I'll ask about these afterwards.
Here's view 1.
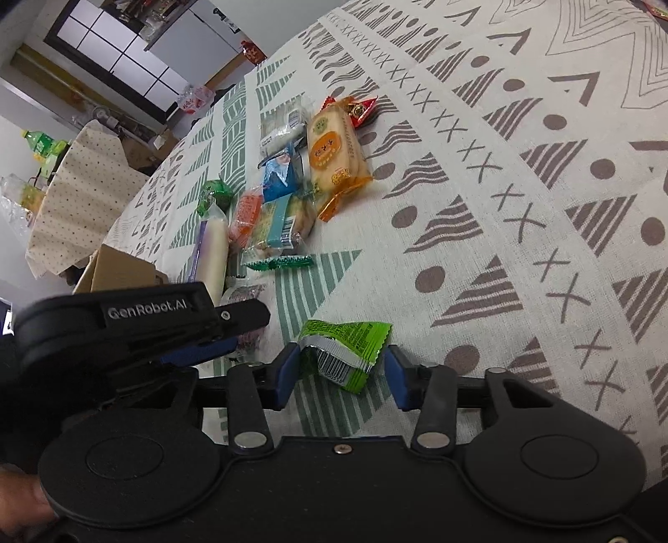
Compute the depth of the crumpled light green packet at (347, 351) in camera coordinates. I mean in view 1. Somewhere near 14.1cm.
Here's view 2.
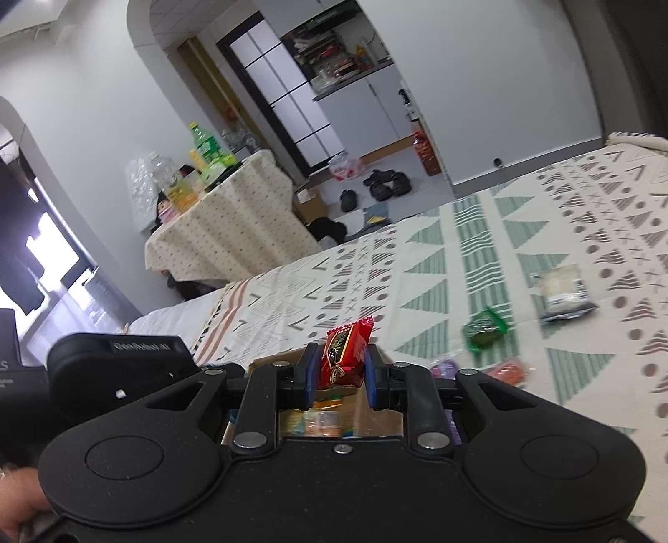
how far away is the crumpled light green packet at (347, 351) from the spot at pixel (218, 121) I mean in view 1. I'd say 47.3cm.
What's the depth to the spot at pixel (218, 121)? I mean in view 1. It's 44.9cm away.
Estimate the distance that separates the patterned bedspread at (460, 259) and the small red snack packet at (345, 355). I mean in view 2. Estimated: 37.0cm.
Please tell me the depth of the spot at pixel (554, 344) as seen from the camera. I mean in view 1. Looks like 11.1cm.
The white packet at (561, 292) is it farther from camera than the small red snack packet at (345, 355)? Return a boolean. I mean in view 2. true
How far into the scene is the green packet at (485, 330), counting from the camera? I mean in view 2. The camera is 29.5cm from the green packet at (485, 330).
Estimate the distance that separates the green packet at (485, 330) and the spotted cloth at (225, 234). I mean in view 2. That's roughly 78.8cm.
